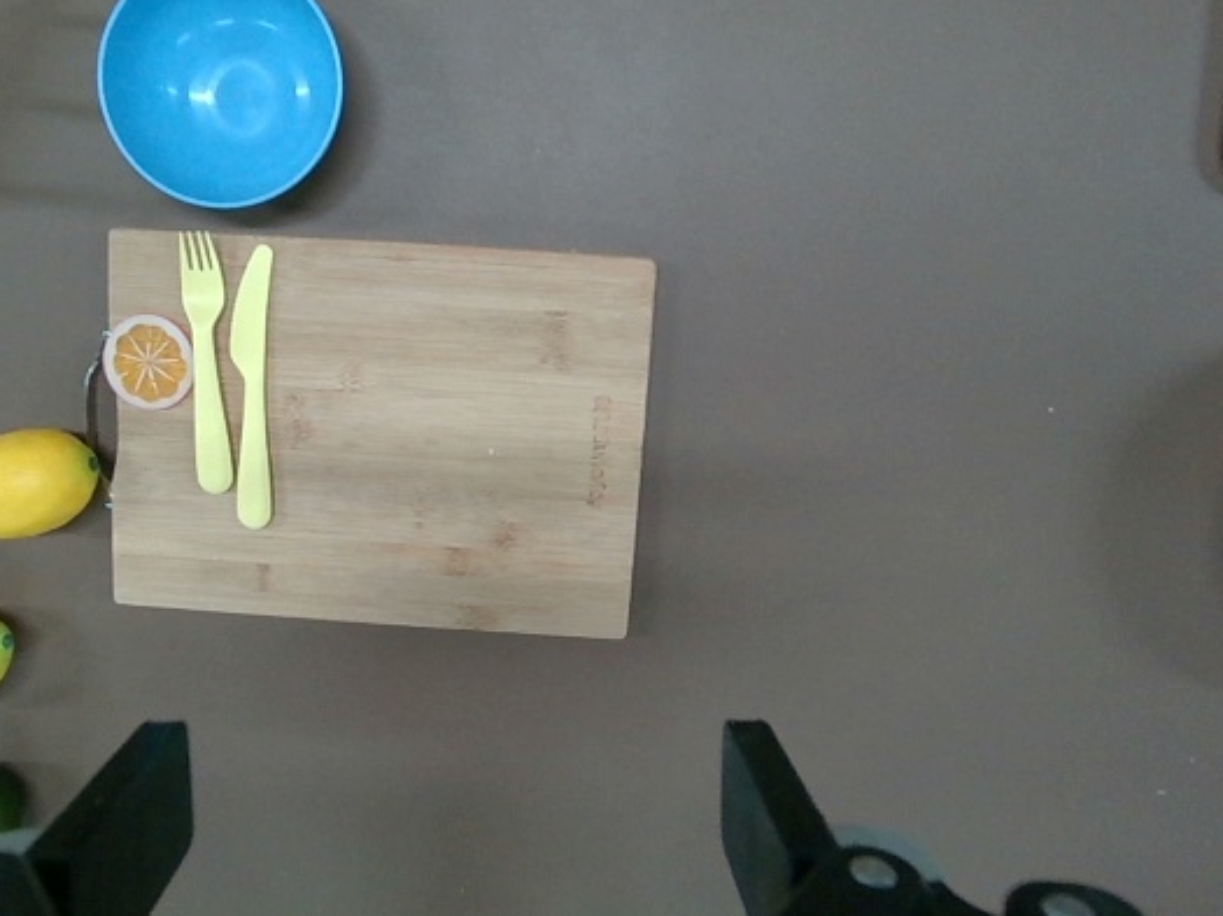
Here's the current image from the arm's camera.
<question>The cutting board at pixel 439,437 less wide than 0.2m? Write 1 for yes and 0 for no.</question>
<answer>0</answer>
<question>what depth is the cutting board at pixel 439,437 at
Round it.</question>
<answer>It's roughly 0.55m from the lens.</answer>
